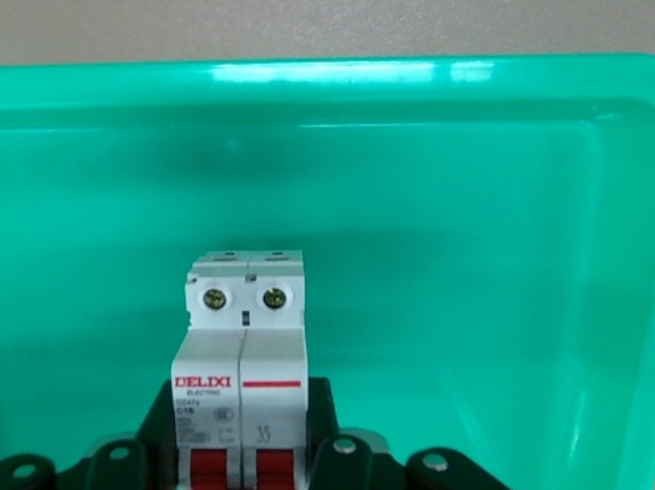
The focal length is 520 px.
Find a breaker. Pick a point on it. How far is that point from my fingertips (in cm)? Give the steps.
Where the fingertips would meet: pixel (245, 405), depth ≈ 16.4 cm
Breaker: pixel (241, 359), depth ≈ 13.8 cm
Forward = object depth − fingertip depth = 13.8 − 16.4 = -2.6 cm
Right of the fingertips ≈ 0.1 cm
Down from the fingertips ≈ -2.2 cm
Distance = √(forward² + right² + down²) = √((-2.6)² + 0.1² + (-2.2)²) = 3.4 cm
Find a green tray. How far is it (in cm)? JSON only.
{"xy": [492, 213], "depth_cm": 21.0}
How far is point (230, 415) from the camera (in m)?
0.136
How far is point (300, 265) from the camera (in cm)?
17.2
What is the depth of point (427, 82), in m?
0.162
